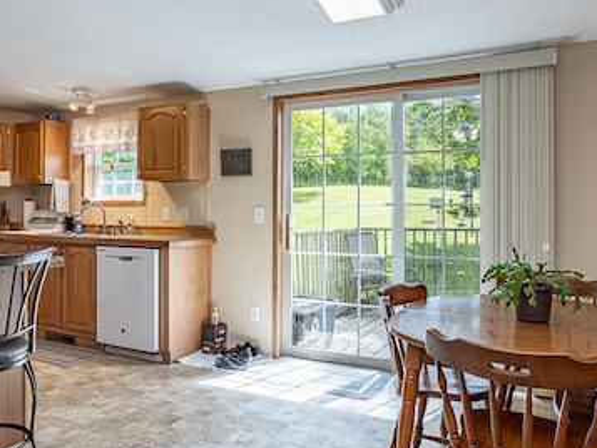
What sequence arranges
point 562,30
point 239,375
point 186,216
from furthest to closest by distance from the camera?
point 186,216, point 239,375, point 562,30

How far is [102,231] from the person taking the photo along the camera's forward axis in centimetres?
469

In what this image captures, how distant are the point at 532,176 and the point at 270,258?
2032 millimetres

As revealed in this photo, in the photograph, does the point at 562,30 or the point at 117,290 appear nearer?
the point at 562,30

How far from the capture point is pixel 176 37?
315 centimetres

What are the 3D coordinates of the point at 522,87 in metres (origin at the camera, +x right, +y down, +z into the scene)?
(1.45, -0.89, 3.24)

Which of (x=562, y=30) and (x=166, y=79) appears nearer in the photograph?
(x=562, y=30)

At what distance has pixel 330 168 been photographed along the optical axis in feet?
12.9

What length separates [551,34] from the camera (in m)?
3.06

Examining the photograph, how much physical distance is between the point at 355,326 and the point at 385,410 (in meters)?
0.98

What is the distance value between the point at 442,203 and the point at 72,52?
2.93 metres

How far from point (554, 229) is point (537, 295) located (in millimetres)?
1525

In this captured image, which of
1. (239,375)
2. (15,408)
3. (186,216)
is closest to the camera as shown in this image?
(15,408)

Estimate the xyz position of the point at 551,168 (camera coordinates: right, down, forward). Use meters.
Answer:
(1.59, -0.36, 3.20)

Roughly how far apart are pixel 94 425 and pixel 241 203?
2114 millimetres

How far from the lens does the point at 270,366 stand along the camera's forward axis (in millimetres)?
3785

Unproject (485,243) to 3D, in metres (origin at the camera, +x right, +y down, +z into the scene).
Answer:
(1.24, 0.13, 3.35)

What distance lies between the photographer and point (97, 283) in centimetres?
395

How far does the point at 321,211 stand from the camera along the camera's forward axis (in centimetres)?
397

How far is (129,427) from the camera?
8.68 feet

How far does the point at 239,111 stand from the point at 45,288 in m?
2.38

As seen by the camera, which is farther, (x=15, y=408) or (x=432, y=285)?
(x=432, y=285)

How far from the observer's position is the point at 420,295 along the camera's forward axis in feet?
8.12
